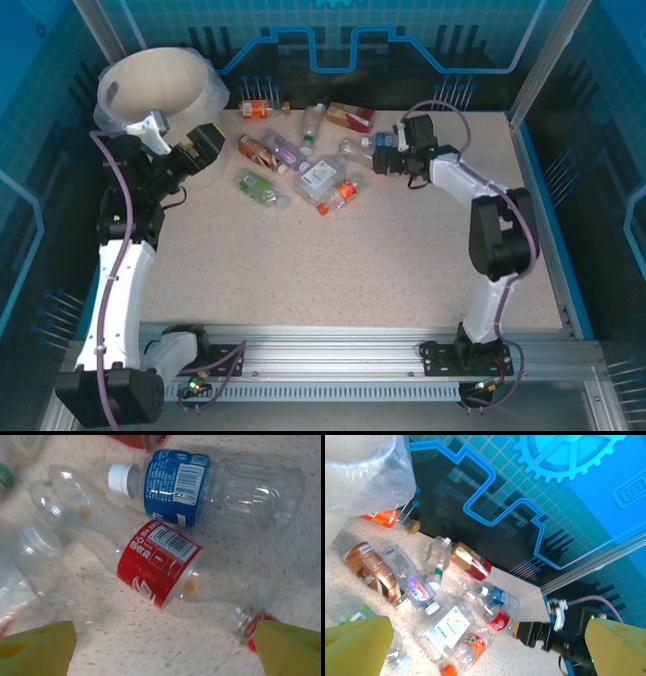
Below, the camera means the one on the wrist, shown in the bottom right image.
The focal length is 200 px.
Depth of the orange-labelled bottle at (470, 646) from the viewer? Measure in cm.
About 45.2 cm
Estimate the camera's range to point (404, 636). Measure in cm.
About 41.2 cm
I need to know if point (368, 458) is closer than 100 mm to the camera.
No
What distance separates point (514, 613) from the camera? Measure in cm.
About 73.6 cm
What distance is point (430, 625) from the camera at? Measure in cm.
About 41.2 cm
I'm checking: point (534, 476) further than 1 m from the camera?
No
